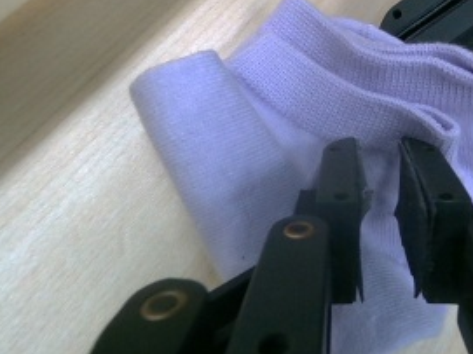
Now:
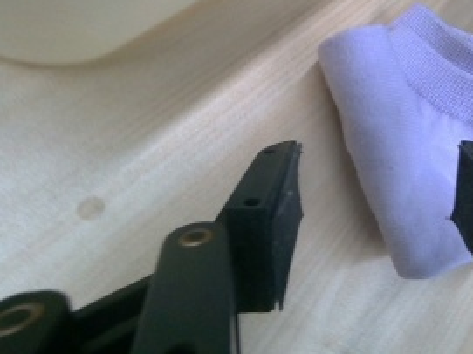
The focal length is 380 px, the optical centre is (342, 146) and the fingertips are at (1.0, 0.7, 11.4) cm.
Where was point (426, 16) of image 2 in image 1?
[302, 11]
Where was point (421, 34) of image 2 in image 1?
[295, 38]
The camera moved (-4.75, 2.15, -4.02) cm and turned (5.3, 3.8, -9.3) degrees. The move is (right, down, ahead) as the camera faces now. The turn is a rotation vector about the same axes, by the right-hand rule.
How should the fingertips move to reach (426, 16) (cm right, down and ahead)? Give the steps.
In image 1: (302, 11)
Lens distortion: small
Without the rotation = (302, 11) rotated by (-5.3, -3.8, 9.3) degrees = (297, 42)
Parallax in x = 297 - 426 = -129 px
Pixels from centre = 297 - 342 = -45 px
Depth = (focal length × move right - pixels from centre × move ahead) / parallax = (380 × (-4.75) - (-45) × (-4.02)) / (-129) = (-1805 - 180.9) / (-129) = -1985.9 / (-129) = 15.4 cm
Right of the camera = (x - centre x) × depth / focal length = (426 - 342) × 15.4 / 380 = 3.4 cm
Down from the camera = (y - centre y) × depth / focal length = (16 - 146) × 15.4 / 380 = -5.3 cm
From the fingertips = (right, down, depth) - fingertips = (3.4, -5.3, 15.4) - (1.0, 0.7, 11.4) = (2.4, -6.0, 4.0) cm
Would closing now pinch that exact spot? no
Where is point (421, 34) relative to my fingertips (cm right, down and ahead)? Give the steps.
In image 1: (295, 38)
Lens distortion: small
Without the rotation = (295, 38) rotated by (-5.3, -3.8, 9.3) degrees = (286, 66)
Parallax in x = 286 - 421 = -135 px
Pixels from centre = 286 - 342 = -56 px
Depth = (focal length × move right - pixels from centre × move ahead) / parallax = (380 × (-4.75) - (-56) × (-4.02)) / (-135) = (-1805 - 225.12) / (-135) = -2030.12 / (-135) = 15.0 cm
Right of the camera = (x - centre x) × depth / focal length = (421 - 342) × 15.0 / 380 = 3.1 cm
Down from the camera = (y - centre y) × depth / focal length = (34 - 146) × 15.0 / 380 = -4.4 cm
From the fingertips = (right, down, depth) - fingertips = (3.1, -4.4, 15.0) - (1.0, 0.7, 11.4) = (2.1, -5.1, 3.6) cm
Would closing now pinch that exact spot? no
